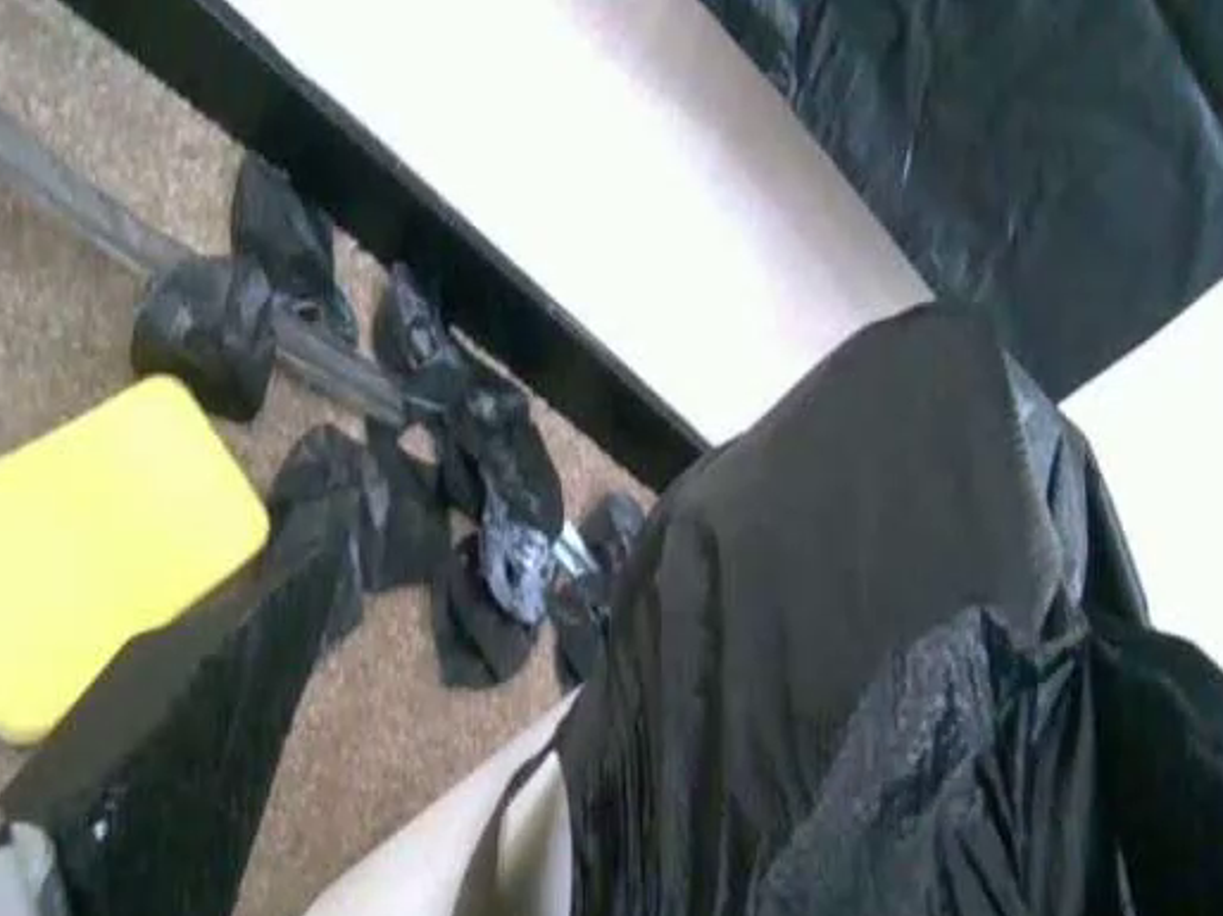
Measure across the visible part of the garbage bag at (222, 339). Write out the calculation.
Real span: about 5.7 cm
Endpoints: (132, 339), (272, 339)
Apparent span = 272 - 132 = 140 px
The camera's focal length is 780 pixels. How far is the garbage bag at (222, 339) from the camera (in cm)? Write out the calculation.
Distance from the camera = focal length * real span / apparent span = 780 * 5.7 / 140 = 31.8 cm
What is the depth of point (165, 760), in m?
0.08
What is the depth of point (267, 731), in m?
0.10
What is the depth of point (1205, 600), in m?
0.58
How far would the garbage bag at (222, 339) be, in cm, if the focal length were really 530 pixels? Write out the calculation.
Distance from the camera = focal length * real span / apparent span = 530 * 5.7 / 140 = 21.6 cm
